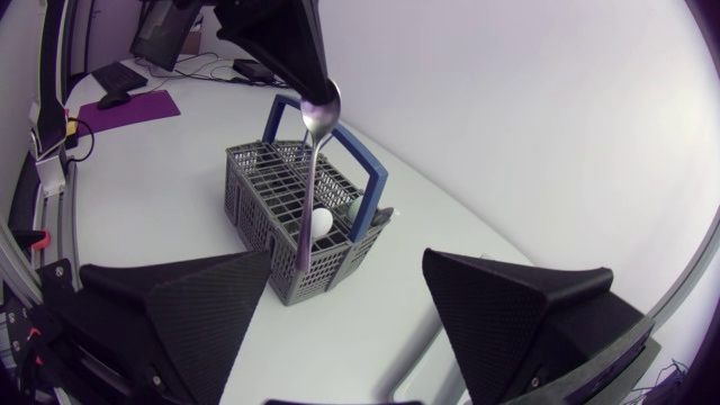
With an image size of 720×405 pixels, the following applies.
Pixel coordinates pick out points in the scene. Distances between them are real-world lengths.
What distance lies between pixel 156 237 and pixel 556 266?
38.74 inches

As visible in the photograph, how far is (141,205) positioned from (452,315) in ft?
1.540

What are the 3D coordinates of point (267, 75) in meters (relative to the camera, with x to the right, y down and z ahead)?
(-0.382, -0.527, 1.060)

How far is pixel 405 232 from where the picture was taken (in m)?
0.533

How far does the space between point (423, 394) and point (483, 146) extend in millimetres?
643

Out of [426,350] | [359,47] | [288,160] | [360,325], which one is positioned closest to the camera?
[426,350]

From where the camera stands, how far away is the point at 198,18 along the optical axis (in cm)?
101.6

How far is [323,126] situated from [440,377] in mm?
364

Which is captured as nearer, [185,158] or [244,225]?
[244,225]

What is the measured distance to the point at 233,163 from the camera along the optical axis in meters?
0.322

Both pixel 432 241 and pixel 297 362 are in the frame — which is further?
pixel 432 241

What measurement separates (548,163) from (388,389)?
666mm

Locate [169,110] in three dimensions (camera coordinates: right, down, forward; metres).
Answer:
(-0.534, -0.234, 0.594)

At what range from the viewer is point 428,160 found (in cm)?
78.9

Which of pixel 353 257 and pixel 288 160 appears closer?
pixel 353 257

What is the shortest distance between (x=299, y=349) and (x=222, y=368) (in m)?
0.250

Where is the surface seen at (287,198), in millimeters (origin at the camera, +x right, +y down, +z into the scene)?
(-77, 11, 311)

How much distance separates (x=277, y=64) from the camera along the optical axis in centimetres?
12.9

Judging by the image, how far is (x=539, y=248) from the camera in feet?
1.994

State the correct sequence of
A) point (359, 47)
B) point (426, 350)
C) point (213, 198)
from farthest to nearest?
point (359, 47), point (213, 198), point (426, 350)

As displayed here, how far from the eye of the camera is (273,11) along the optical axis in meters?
0.102

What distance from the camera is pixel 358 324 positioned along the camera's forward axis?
0.324 m

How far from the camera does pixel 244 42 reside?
116mm
